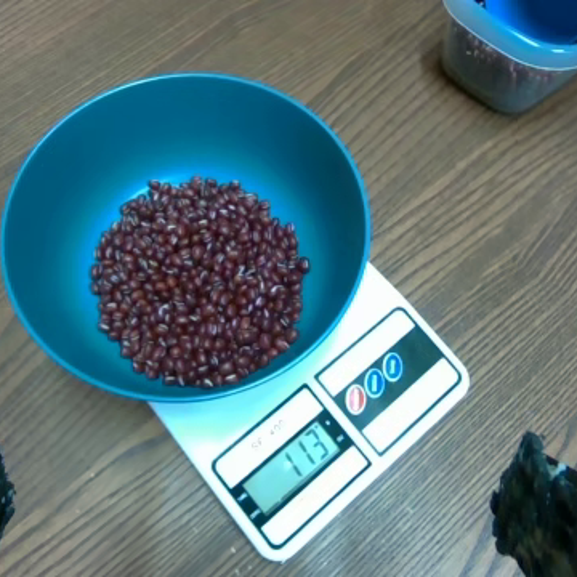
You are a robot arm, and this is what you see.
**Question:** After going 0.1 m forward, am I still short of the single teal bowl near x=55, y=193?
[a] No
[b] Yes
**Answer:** [b]

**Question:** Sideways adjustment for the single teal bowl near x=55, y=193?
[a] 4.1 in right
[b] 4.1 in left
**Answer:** [b]

